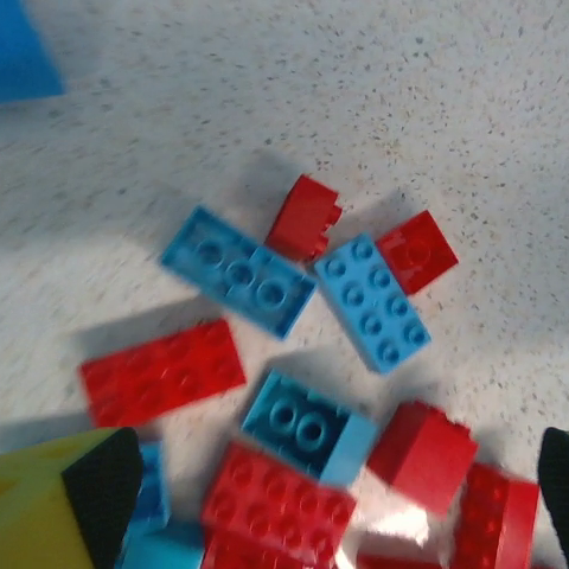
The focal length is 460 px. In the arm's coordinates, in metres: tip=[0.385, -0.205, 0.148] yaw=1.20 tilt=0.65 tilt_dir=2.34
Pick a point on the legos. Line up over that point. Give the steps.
Legos: pixel (369, 302)
Spot straight below the gripper: (255, 385)
Offset right in the image ≈ 0.051 m
Offset up in the image ≈ 0.039 m
Image right, in the arm's axes = (cos(yaw), sin(yaw)) = (cos(1.20), sin(1.20)) = (0.362, 0.932)
Image up, in the arm's axes = (-sin(yaw), cos(yaw)) = (-0.932, 0.362)
Move = offset right × image right + offset up × image up = 0.051 × (0.362, 0.932) + 0.039 × (-0.932, 0.362) = (-0.018, 0.062) m
New position = tip + move = (0.385, -0.205) + (-0.018, 0.062) = (0.367, -0.143) m
Length of the move = √((-0.018)² + 0.062²) = 0.065 m
Lined up before moving (within 0.02 m)? 0.065 ≥ 0.02, so no
